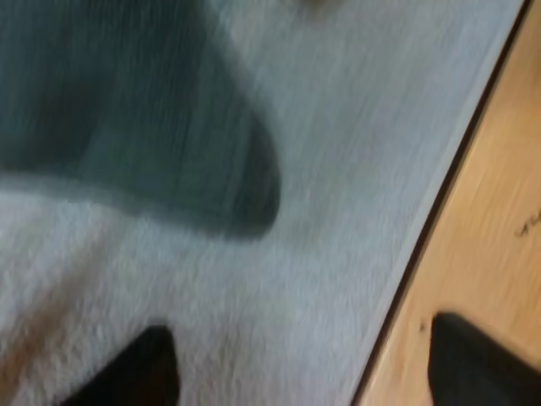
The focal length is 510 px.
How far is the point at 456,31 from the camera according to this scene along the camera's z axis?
304 millimetres

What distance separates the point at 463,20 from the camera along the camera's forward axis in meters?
0.307

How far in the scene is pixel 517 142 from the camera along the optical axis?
305 mm

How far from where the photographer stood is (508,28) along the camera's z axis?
31.7 centimetres

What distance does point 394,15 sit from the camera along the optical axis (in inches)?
11.45
